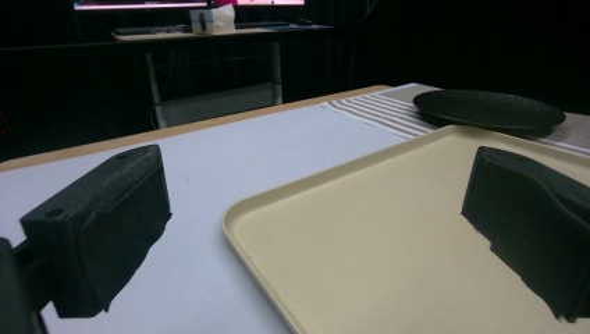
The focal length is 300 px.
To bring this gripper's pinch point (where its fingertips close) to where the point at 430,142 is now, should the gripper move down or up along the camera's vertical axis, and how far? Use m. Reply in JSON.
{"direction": "up", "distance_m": 0.035}

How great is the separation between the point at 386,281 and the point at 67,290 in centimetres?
18.9

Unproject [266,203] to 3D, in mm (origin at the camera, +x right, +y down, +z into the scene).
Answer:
(-27, 35, 287)

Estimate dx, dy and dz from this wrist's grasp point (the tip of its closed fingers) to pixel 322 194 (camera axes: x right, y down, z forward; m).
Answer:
(0.017, 0.025, 0.192)

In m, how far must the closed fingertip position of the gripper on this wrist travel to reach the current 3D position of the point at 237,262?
0.148

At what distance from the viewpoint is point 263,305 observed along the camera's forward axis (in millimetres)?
196

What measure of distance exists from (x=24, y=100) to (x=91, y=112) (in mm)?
274

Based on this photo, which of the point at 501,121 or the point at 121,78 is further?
the point at 121,78

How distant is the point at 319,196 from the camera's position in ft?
0.984

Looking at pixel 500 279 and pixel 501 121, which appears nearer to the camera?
pixel 500 279

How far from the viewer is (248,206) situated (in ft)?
0.912

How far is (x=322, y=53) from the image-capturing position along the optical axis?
82.24 inches

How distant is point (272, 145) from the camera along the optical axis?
419 millimetres

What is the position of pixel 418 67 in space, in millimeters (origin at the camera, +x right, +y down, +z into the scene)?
(415, -337, 1015)

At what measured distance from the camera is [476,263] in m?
0.219

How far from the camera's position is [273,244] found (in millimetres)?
243

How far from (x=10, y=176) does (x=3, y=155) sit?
1360 mm

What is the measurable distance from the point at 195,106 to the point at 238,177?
1494 millimetres

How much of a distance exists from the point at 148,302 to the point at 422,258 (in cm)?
19.5

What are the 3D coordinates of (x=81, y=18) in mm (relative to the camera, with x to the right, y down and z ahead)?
(-925, -643, 1296)

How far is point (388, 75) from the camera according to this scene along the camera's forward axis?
3.900 ft

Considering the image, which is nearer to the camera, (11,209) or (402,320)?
(402,320)

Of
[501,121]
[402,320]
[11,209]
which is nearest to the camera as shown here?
[402,320]

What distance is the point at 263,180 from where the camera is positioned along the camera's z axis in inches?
13.24

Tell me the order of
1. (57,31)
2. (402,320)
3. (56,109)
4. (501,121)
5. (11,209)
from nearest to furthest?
1. (402,320)
2. (11,209)
3. (501,121)
4. (57,31)
5. (56,109)

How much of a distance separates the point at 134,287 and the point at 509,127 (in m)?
0.465

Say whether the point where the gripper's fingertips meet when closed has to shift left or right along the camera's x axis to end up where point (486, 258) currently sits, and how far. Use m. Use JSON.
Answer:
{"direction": "right", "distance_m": 0.132}
